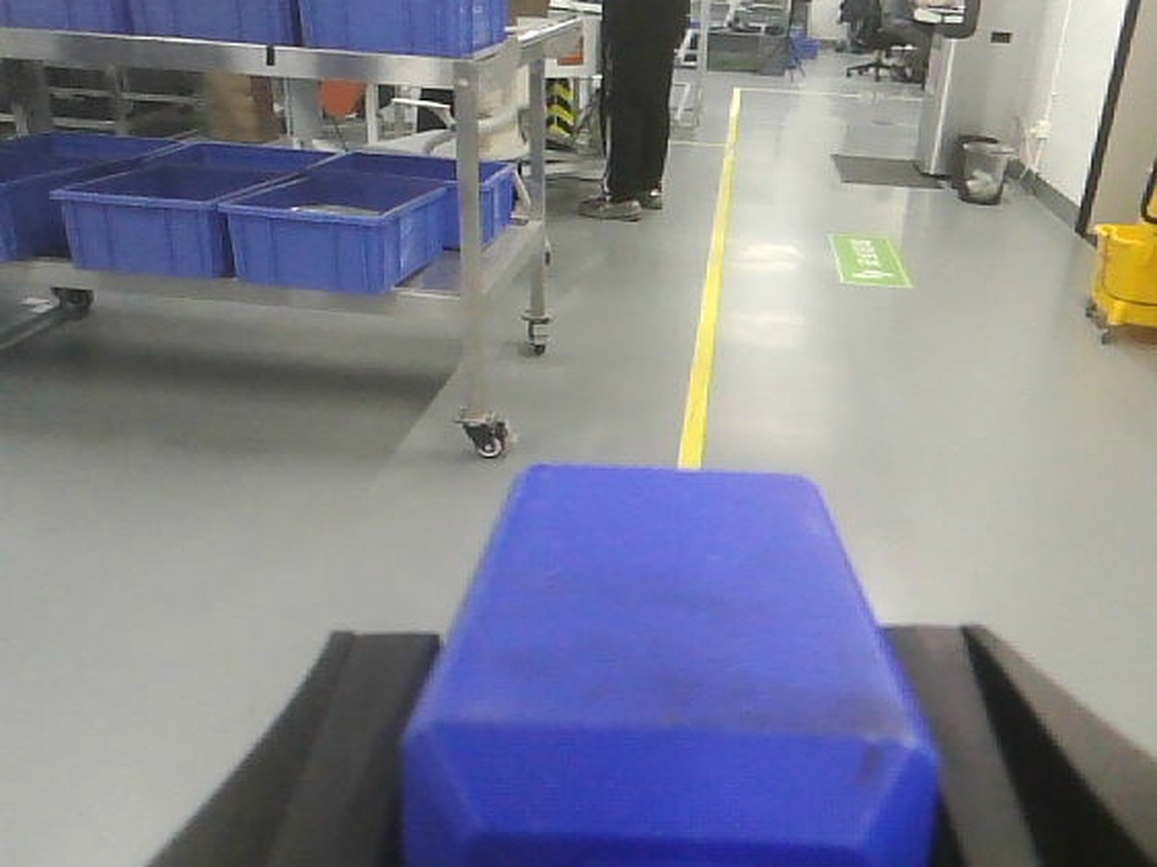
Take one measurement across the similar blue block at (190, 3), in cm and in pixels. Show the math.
Physical size ≈ 31.2 cm
Endpoints: (132, 3), (294, 3)
Apparent size = 294 - 132 = 162 px
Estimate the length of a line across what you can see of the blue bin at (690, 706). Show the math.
Physical size ≈ 3.8 cm
Endpoints: (418, 706), (915, 706)
Apparent size = 915 - 418 = 497 px
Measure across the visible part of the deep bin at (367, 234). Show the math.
Physical size ≈ 45.0 cm
Endpoints: (229, 225), (443, 239)
Apparent size = √((443 - 229)² + (239 - 225)²) = 214 px
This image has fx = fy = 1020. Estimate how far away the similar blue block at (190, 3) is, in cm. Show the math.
Depth = focal length × physical size / apparent size = 1020 × 31.2 / 162 = 196.4 cm
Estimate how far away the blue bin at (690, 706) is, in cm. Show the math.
Depth = focal length × physical size / apparent size = 1020 × 3.8 / 497 = 7.8 cm
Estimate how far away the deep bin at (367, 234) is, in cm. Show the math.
Depth = focal length × physical size / apparent size = 1020 × 45.0 / 214 = 214.5 cm
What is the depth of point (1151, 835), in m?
0.072
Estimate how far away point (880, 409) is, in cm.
252.4
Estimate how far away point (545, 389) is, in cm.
253.9
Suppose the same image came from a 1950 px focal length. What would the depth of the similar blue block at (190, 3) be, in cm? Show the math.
Depth = focal length × physical size / apparent size = 1950 × 31.2 / 162 = 375.6 cm
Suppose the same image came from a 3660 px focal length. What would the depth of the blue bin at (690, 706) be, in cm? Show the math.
Depth = focal length × physical size / apparent size = 3660 × 3.8 / 497 = 28.0 cm
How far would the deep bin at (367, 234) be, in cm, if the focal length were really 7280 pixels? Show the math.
Depth = focal length × physical size / apparent size = 7280 × 45.0 / 214 = 1530.8 cm
